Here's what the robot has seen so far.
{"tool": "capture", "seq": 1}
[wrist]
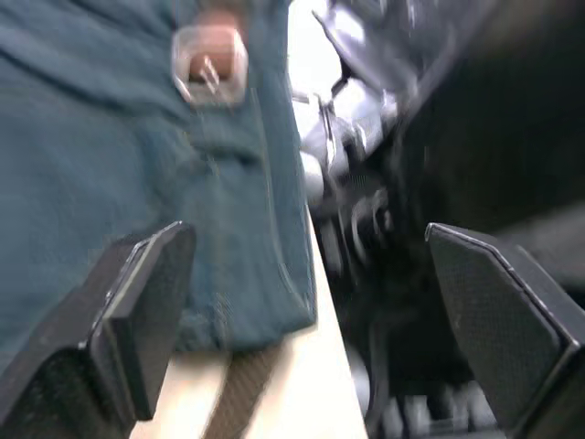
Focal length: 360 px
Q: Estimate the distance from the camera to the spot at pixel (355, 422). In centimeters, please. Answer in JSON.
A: {"result_cm": 18.7}
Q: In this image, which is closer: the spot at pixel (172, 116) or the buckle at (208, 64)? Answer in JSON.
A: {"result": "spot at pixel (172, 116)"}
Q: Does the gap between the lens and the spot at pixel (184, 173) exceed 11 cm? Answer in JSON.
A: {"result": true}
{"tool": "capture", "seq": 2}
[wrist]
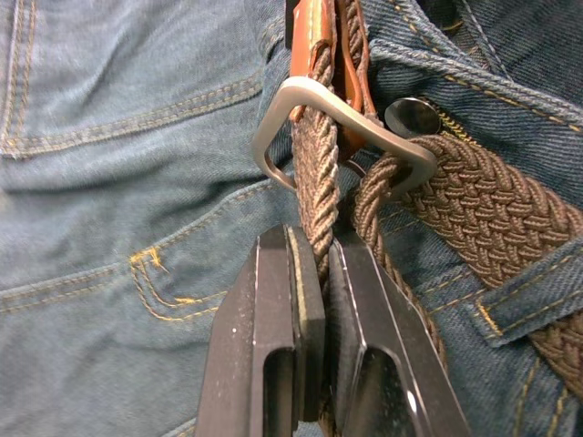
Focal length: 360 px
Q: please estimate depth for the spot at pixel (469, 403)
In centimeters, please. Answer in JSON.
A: {"result_cm": 8.7}
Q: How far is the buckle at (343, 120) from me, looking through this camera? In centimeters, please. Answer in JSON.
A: {"result_cm": 7.9}
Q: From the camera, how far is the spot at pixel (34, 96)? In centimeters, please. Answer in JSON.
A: {"result_cm": 18.6}
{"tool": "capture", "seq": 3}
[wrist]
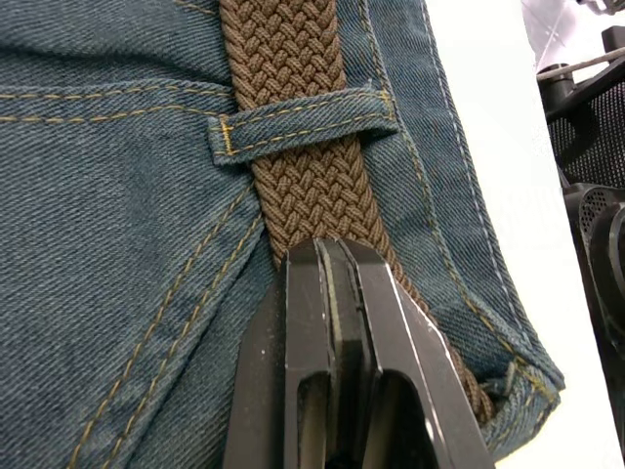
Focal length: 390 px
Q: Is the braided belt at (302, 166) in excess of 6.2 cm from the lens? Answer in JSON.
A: {"result": true}
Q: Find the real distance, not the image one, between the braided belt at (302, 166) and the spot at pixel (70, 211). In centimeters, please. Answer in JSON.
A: {"result_cm": 5.4}
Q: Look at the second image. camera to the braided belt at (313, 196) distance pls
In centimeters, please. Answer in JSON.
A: {"result_cm": 7.8}
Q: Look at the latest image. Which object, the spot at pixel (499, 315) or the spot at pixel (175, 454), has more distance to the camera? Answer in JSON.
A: {"result": "spot at pixel (499, 315)"}
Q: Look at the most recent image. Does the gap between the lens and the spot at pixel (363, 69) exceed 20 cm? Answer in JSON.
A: {"result": false}
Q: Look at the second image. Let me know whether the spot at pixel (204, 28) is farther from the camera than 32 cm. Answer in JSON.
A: {"result": false}
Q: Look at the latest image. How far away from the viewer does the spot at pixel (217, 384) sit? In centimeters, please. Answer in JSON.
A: {"result_cm": 8.2}
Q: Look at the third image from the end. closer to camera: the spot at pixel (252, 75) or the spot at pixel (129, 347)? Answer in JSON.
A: {"result": "spot at pixel (129, 347)"}
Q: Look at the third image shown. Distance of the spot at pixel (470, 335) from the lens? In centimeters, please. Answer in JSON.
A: {"result_cm": 9.1}
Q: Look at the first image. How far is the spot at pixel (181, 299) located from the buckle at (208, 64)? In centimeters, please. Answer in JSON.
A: {"result_cm": 20.2}
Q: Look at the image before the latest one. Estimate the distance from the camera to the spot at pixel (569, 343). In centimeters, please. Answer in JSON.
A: {"result_cm": 7.8}
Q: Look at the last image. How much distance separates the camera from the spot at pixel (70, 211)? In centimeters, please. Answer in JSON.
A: {"result_cm": 8.0}
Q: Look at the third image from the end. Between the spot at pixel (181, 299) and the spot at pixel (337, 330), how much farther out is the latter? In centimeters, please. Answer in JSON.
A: {"result_cm": 12.0}
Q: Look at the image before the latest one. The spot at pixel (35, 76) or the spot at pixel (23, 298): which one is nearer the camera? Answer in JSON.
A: {"result": "spot at pixel (23, 298)"}
